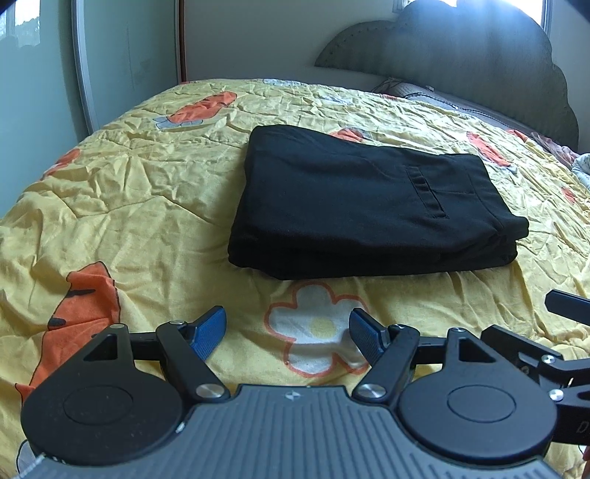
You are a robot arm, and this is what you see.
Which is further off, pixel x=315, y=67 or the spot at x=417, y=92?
Pixel x=315, y=67
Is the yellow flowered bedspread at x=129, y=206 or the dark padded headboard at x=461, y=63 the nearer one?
The yellow flowered bedspread
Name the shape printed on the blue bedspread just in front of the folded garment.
A flower, but the bedspread is yellow.
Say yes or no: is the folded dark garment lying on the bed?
Yes, the folded dark garment is lying on the bed.
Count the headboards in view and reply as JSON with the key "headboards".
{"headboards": 1}
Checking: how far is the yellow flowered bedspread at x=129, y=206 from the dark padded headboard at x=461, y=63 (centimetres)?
170.4 cm
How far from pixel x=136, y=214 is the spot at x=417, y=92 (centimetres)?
125.8 cm
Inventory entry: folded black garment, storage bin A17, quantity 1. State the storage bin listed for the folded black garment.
Bin A17
